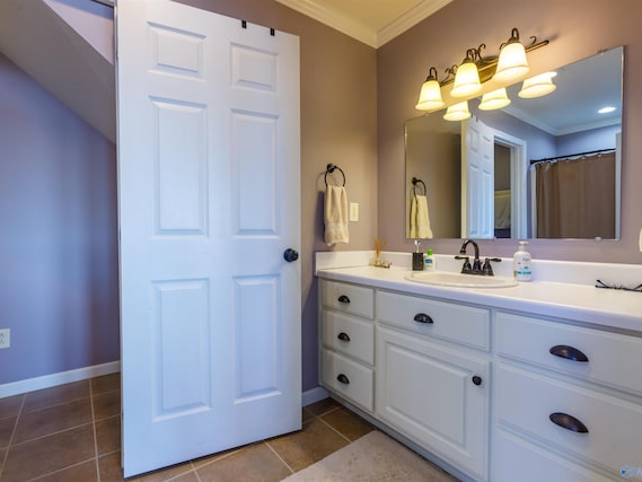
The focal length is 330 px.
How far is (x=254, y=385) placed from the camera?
1.62 m

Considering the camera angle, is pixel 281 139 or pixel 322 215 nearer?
pixel 281 139

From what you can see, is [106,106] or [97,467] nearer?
[97,467]

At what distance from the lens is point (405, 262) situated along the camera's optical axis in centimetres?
211

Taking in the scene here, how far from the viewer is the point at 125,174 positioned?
4.33ft

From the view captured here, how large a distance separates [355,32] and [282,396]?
231cm

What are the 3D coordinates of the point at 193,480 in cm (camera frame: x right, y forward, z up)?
(-55, 136, -102)

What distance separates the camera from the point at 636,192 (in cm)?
130

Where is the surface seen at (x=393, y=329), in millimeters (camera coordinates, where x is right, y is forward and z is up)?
(338, 1560, -417)

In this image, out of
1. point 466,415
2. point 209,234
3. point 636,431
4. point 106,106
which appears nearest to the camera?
point 636,431

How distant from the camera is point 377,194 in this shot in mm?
2333

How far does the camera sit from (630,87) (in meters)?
1.32

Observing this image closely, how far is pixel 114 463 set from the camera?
144 centimetres

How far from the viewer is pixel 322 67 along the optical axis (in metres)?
2.07

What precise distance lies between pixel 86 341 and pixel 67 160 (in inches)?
51.8

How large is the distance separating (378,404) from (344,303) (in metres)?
0.53

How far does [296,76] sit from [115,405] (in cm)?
221

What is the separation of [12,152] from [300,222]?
77.8 inches

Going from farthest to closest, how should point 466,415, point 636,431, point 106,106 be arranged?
point 106,106, point 466,415, point 636,431

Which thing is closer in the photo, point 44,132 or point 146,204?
point 146,204

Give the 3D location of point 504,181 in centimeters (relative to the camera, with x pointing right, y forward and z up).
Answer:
(92, 168, 30)

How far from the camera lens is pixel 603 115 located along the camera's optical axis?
4.54 feet

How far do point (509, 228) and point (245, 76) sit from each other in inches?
59.0
